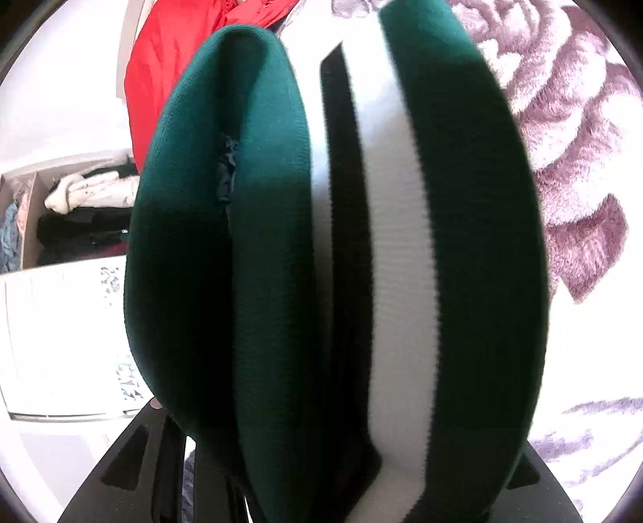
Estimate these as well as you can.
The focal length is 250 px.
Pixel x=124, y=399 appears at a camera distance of 101.6 centimeters.
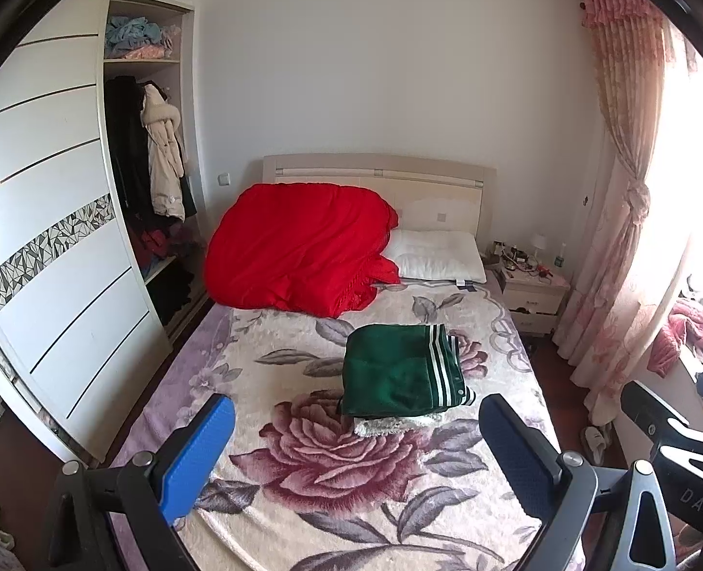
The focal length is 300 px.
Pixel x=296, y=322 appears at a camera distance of 99.8 centimeters.
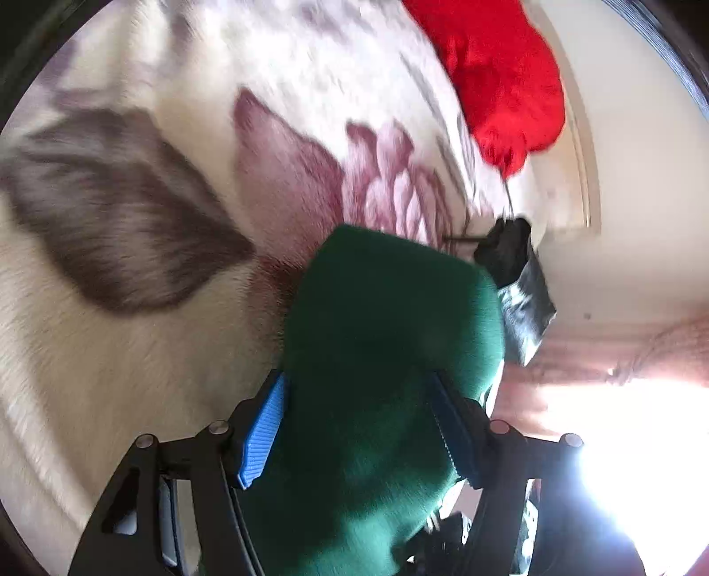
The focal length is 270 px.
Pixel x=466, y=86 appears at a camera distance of 47.9 centimeters.
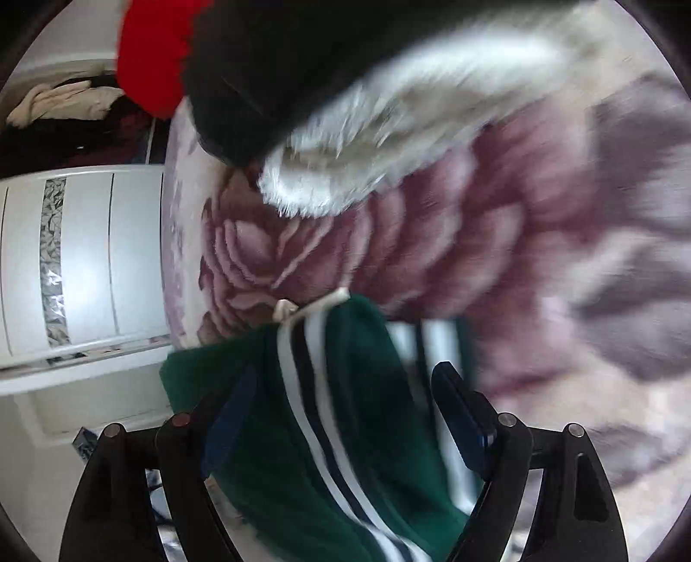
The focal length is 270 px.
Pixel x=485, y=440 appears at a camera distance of 6.5 centimeters.
